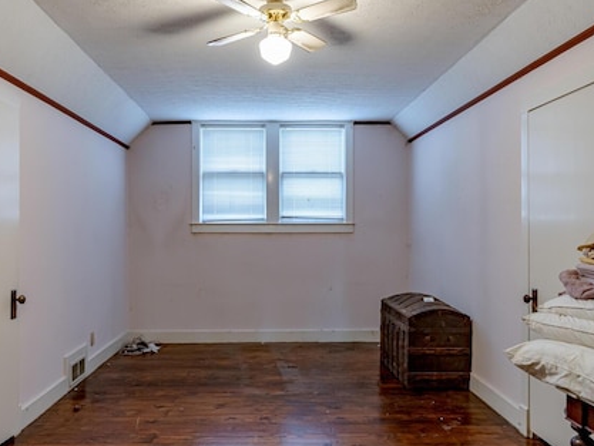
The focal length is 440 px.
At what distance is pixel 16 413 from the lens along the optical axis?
2735 mm

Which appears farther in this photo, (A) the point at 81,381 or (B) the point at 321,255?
(B) the point at 321,255

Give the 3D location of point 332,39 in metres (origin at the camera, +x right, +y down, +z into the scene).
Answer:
(0.23, -1.24, 2.97)

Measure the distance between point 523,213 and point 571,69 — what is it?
92 cm

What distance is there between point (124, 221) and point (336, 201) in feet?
8.41

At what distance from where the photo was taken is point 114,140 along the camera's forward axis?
4.66 meters

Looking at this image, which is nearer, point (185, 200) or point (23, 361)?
point (23, 361)

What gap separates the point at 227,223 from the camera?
5266 millimetres

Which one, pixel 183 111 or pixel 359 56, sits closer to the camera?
pixel 359 56

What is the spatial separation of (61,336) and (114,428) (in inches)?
37.3

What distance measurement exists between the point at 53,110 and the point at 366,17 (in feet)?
7.86

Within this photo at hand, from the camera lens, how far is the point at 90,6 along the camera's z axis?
239 centimetres

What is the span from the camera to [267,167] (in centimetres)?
529

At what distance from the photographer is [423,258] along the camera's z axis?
16.4 ft

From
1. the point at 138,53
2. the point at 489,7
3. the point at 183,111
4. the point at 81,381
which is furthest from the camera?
the point at 183,111

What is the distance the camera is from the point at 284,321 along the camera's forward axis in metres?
5.31

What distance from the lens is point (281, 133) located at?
5.32 metres

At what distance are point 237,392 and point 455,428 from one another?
1.66 metres

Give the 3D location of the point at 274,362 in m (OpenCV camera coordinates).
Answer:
(-0.24, 1.41, 4.47)

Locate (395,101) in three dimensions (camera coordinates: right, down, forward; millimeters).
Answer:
(988, -1239, 4580)

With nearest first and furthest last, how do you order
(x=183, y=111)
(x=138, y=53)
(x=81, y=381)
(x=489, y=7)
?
(x=489, y=7) < (x=138, y=53) < (x=81, y=381) < (x=183, y=111)

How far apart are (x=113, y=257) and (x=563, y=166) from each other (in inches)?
161

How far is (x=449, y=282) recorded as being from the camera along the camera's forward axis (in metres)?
4.30
